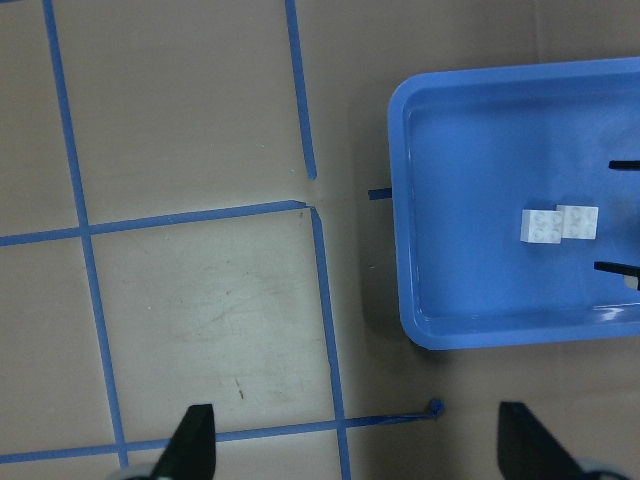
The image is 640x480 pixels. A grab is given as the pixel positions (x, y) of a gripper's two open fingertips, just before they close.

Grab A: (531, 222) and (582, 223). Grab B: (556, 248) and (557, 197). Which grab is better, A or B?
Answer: B

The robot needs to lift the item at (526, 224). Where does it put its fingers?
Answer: [[553, 250], [556, 194]]

